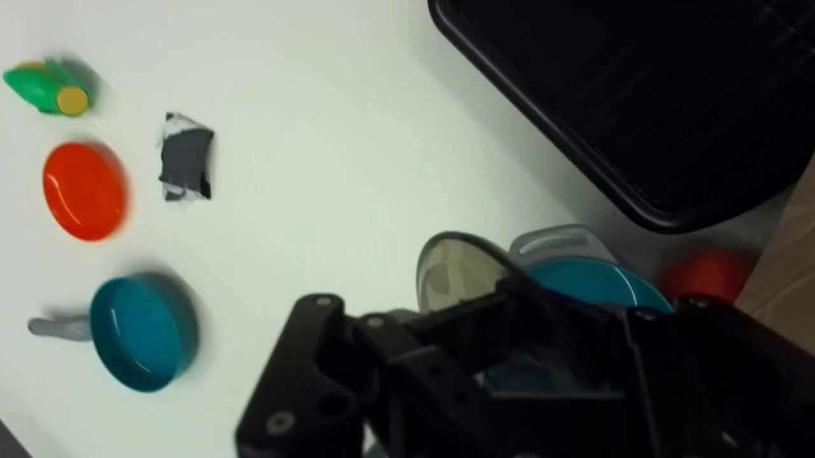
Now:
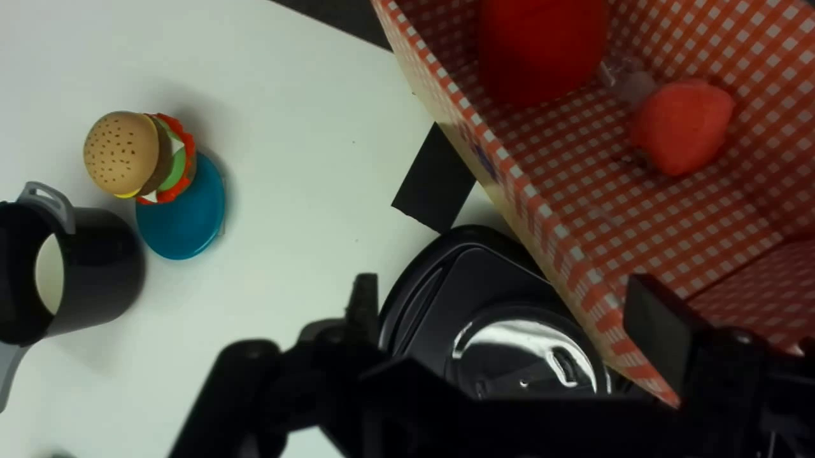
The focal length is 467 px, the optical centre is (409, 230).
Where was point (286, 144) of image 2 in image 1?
out of view
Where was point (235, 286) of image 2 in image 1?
out of view
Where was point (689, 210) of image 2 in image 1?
out of view
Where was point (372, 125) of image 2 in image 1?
out of view
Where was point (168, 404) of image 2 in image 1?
[193, 22]
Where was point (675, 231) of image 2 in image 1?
out of view
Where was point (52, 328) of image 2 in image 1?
out of view
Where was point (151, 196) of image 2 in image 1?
out of view
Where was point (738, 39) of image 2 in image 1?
out of view
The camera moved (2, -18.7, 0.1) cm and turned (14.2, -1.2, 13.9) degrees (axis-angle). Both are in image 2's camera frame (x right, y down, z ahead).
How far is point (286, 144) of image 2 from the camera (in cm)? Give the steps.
In image 1: out of view, so can't triangulate
Depth by eye ≈ 39.1 cm
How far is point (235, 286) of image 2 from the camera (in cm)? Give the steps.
In image 1: out of view, so can't triangulate
Depth by eye ≈ 40.6 cm
